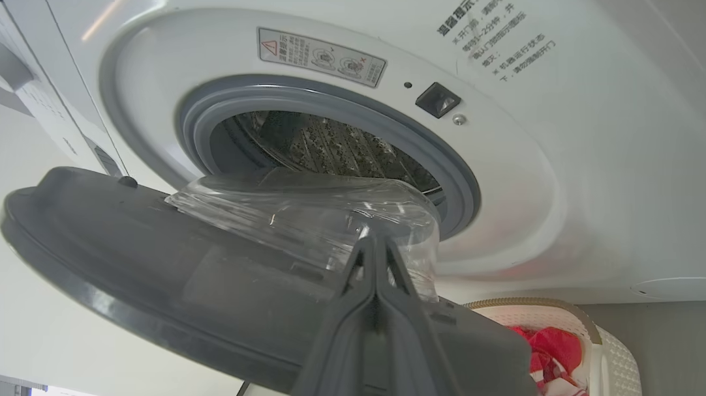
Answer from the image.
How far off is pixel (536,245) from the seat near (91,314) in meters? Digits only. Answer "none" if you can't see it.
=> none
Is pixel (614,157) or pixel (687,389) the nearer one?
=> pixel (614,157)
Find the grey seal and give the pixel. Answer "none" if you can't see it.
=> (457,175)
